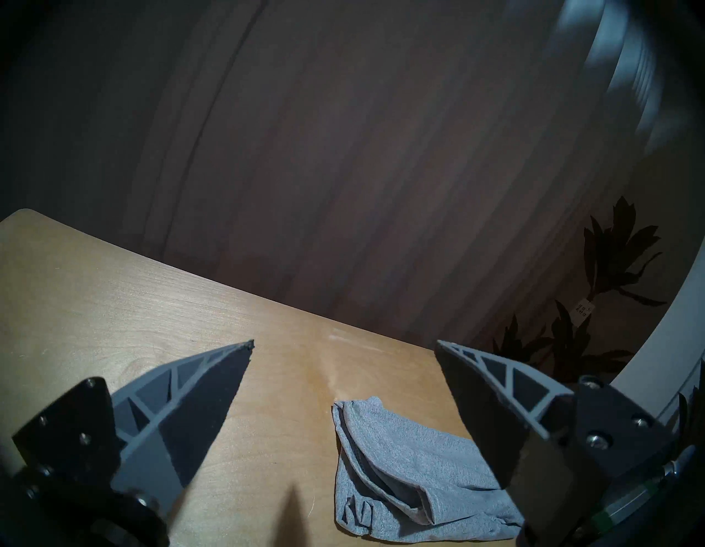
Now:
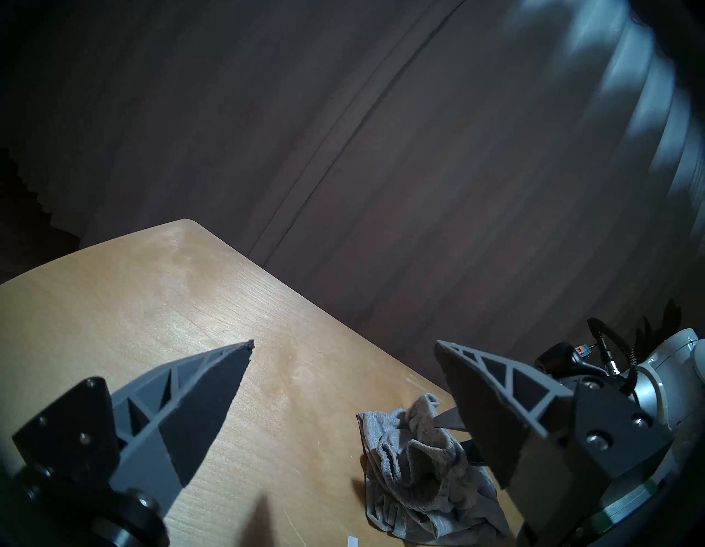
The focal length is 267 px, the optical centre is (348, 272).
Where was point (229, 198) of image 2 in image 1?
[106, 165]
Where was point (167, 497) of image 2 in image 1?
on the gripper
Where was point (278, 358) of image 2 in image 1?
[120, 371]
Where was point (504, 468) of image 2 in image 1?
on the gripper
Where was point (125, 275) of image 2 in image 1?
out of view
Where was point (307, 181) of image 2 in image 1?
[189, 121]
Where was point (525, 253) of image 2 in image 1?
[456, 166]
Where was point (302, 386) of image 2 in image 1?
hidden
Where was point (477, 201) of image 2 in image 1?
[397, 113]
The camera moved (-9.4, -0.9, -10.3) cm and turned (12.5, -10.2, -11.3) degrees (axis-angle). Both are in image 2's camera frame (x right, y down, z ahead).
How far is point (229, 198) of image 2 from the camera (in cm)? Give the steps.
Match in image 1: (106, 165)
Lens distortion: too large to triangulate
Estimated depth ≈ 95.2 cm
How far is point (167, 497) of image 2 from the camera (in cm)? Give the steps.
Match in image 1: it moves with the camera, so can't triangulate
Estimated depth ≈ 5.2 cm
